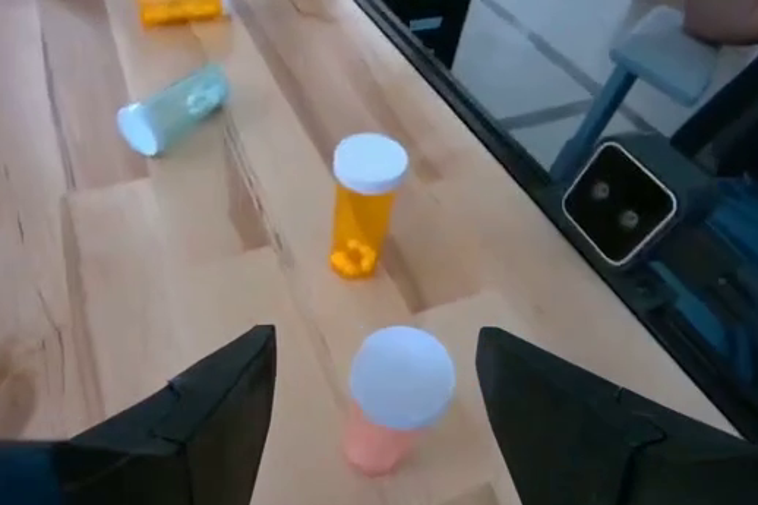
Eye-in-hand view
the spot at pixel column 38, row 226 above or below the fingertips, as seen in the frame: above
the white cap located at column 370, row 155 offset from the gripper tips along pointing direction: 79 mm
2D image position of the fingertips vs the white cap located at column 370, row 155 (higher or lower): lower
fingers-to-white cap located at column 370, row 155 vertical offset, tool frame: up by 35 mm
